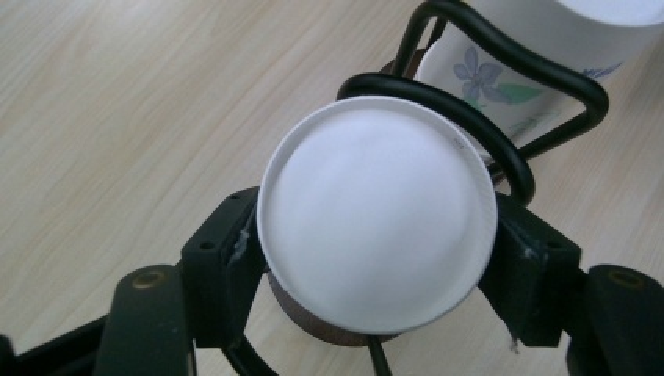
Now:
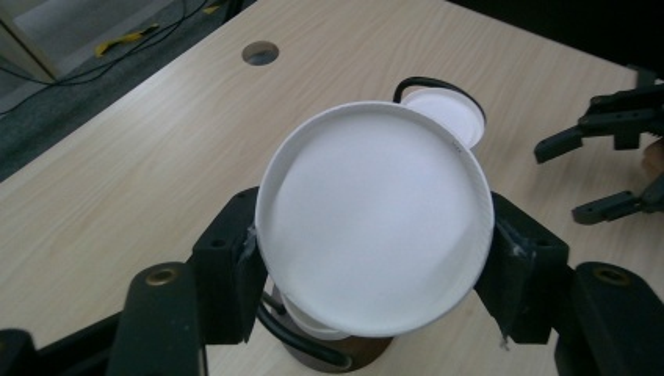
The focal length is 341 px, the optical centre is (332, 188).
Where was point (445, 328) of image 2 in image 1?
hidden
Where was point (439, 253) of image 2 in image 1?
moved
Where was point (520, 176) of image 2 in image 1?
[618, 75]
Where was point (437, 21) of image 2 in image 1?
out of view
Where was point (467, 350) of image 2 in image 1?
hidden
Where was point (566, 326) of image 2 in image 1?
on the gripper
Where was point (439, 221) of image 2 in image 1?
moved
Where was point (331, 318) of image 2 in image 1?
moved
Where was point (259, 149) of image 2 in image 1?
[239, 26]
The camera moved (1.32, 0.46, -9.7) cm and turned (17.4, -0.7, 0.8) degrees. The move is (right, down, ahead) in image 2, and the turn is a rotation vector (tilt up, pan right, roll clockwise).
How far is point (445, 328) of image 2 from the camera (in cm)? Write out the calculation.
Match in image 1: hidden, so can't triangulate
Depth by eye ≈ 27.8 cm
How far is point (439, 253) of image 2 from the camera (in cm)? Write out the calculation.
Match in image 1: it moved, so can't triangulate
Depth by eye ≈ 8.1 cm
